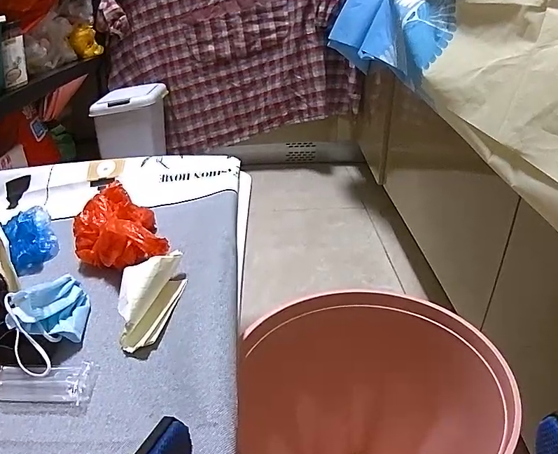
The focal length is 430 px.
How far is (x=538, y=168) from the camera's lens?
318 millimetres

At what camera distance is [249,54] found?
1.256 metres

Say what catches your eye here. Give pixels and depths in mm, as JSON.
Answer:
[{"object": "blue crumpled bag", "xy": [27, 235], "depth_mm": 430}, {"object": "pink bin", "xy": [378, 396], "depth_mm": 449}]

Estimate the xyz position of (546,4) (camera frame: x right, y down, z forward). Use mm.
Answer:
(241, -234, 322)

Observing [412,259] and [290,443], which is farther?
[412,259]

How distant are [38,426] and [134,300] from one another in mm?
121

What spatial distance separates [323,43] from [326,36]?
0.077ft

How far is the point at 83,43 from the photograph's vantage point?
3.748ft

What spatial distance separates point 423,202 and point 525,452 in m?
0.493

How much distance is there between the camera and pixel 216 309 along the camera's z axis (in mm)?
336

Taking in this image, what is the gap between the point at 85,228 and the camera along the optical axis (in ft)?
1.336

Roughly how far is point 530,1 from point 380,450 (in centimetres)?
55.1

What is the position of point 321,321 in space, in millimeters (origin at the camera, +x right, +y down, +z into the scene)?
(41, 94, 421)

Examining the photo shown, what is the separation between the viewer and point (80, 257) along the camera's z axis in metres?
0.406

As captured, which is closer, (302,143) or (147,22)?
(147,22)

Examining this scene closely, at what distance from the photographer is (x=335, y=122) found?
1404mm

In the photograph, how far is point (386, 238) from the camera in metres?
1.054

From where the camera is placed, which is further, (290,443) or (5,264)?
(290,443)
